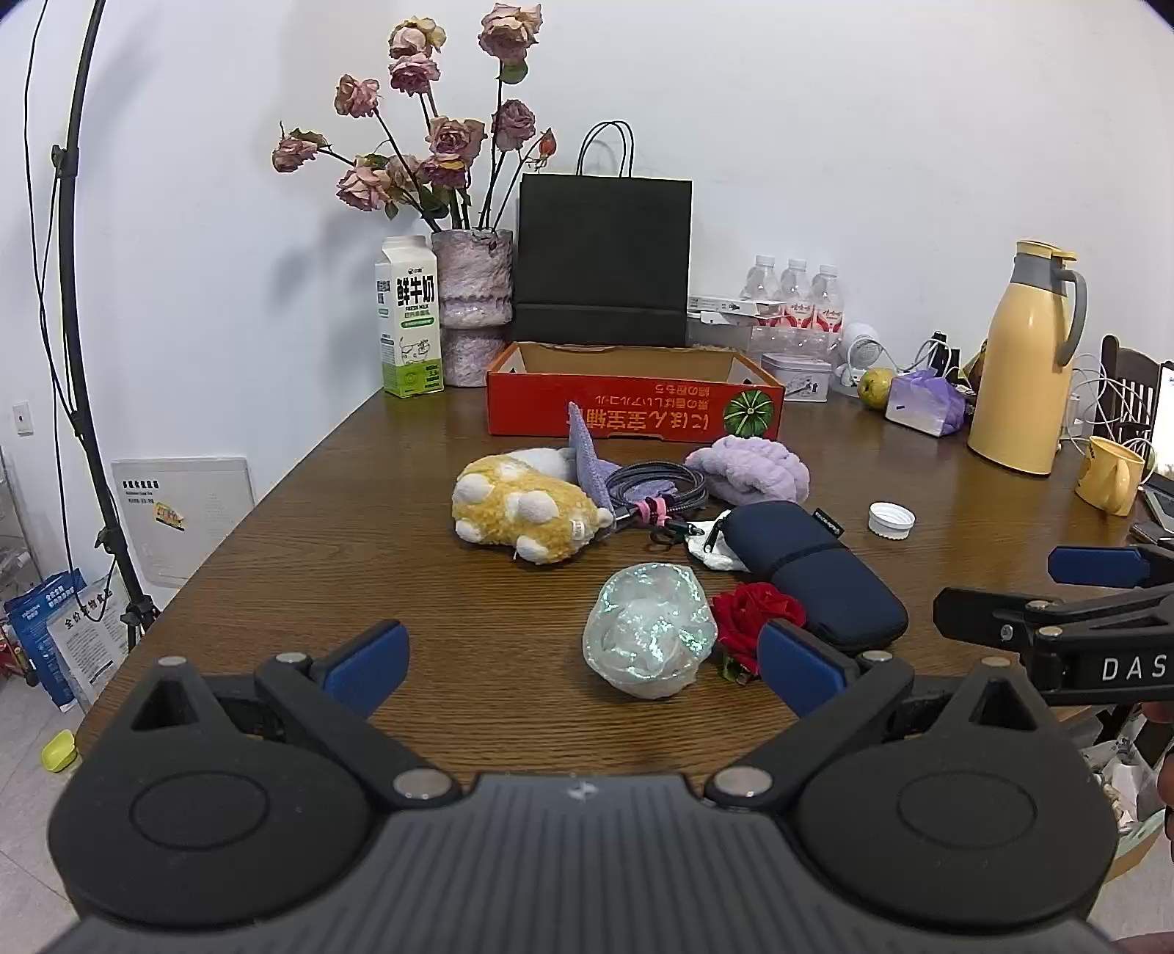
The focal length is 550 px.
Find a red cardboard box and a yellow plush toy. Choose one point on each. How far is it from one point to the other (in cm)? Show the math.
Red cardboard box: at (698, 395), depth ≈ 57.0 cm
Yellow plush toy: at (503, 501), depth ≈ 34.7 cm
Offset across the image ≈ 20.4 cm
Depth offset = 57.0 − 34.7 = 22.3 cm
Straight-line distance = √(offset across the image² + depth offset²) = √(20.4² + 22.3²) = 30.2 cm
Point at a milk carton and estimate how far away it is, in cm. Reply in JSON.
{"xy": [405, 269], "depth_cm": 68.7}
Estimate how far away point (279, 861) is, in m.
0.04
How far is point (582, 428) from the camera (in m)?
0.39
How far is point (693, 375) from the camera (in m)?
0.78
